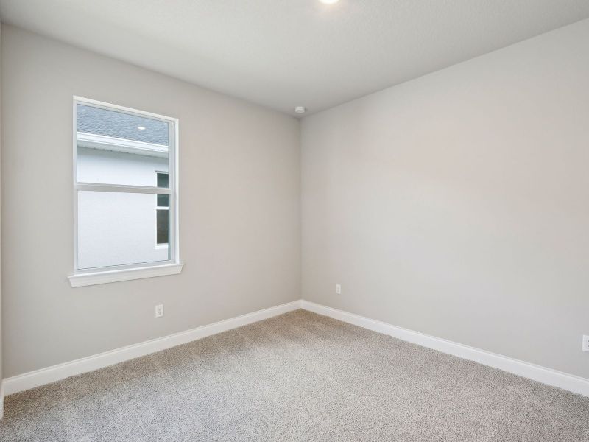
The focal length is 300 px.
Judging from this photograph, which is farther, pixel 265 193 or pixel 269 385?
pixel 265 193

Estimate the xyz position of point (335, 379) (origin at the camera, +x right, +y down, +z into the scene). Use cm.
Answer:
(31, 121, 234)

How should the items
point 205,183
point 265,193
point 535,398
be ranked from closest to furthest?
point 535,398
point 205,183
point 265,193

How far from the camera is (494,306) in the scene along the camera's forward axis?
2.48 metres

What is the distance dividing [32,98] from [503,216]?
3.67 meters

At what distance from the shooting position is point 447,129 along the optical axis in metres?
2.73

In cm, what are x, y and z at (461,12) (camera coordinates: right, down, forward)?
(108, -135, 197)

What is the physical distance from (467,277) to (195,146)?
282 centimetres

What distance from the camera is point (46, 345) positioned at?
89.0 inches

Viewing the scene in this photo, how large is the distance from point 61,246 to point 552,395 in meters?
3.70

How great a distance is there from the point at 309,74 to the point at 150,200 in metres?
1.90

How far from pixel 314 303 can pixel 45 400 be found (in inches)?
108

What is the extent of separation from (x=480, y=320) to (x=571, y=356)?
0.58 meters

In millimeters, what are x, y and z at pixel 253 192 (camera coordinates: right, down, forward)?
(-482, -334, 3588)

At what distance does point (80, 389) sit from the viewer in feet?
7.18

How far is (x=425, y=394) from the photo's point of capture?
2.11m

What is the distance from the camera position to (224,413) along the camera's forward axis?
6.32 ft

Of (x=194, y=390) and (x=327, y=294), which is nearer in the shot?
(x=194, y=390)

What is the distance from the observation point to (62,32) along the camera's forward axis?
219cm

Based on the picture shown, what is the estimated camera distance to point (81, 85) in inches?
94.7

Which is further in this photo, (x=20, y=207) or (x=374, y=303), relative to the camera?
(x=374, y=303)

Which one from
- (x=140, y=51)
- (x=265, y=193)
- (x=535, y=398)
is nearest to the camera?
(x=535, y=398)

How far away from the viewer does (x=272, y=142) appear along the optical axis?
12.4ft
